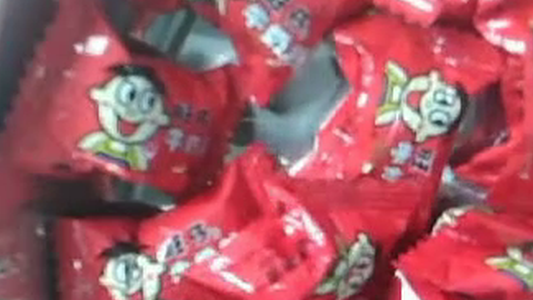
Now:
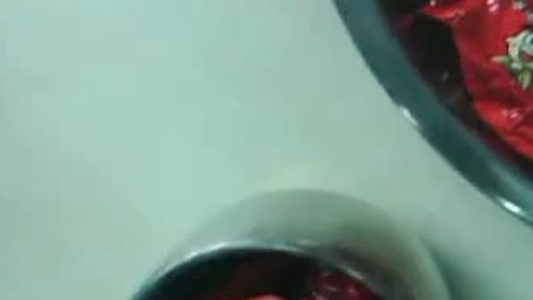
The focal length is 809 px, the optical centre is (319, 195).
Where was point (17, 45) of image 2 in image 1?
out of view
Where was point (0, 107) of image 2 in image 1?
out of view
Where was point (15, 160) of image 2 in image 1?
out of view
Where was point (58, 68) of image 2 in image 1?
out of view
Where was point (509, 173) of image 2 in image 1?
out of view
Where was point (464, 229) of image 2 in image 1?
out of view
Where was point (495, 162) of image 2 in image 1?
out of view
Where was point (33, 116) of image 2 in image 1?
out of view
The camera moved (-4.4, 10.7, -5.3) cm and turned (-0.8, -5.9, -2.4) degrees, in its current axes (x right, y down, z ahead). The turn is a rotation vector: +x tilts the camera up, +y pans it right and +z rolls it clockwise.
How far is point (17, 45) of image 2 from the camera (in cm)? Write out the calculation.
In image 1: out of view, so can't triangulate
Estimated depth ≈ 23.3 cm
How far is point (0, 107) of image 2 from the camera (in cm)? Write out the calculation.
In image 1: out of view, so can't triangulate
Estimated depth ≈ 23.6 cm
